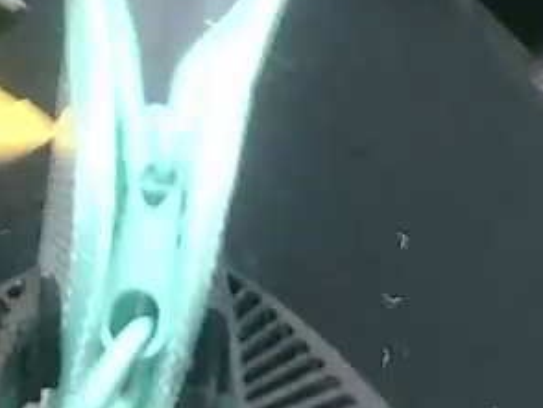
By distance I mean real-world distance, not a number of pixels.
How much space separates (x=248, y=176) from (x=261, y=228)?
0.026 meters

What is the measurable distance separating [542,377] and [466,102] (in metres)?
0.152

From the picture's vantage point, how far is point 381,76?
46.5cm

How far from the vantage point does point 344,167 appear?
1.391ft

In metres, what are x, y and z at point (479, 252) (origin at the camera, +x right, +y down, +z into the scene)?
(0.102, 0.024, 0.443)

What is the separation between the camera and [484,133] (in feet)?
1.587

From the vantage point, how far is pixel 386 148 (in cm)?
44.4

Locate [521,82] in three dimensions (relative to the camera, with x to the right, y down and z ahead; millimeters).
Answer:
(143, -71, 519)

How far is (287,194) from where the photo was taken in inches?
15.74

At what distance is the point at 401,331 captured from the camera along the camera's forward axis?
1.304 ft

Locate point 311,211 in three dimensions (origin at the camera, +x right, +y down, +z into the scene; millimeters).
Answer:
(18, 3, 402)

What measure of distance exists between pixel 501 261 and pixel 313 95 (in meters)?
0.125

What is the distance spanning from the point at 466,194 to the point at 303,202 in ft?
0.326

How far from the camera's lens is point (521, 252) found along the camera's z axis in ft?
1.498

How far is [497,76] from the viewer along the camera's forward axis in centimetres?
51.1

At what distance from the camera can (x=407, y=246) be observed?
1.382 ft

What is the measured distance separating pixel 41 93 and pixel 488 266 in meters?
0.236

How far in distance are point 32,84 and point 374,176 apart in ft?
0.577
